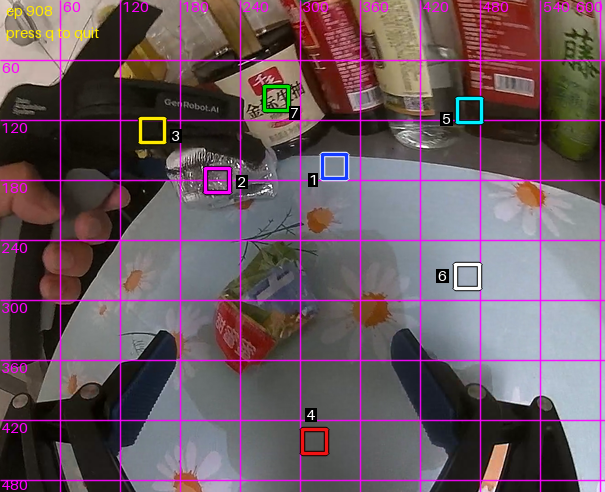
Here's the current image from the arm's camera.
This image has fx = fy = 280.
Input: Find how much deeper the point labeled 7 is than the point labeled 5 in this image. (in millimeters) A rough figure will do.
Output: Roughly 37 mm
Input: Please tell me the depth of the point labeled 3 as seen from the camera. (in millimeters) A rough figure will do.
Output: Roughly 106 mm
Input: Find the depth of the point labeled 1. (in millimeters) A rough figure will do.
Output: Roughly 220 mm
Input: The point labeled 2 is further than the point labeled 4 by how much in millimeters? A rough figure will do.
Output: Roughly 90 mm
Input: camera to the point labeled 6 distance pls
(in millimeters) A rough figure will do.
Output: Roughly 129 mm
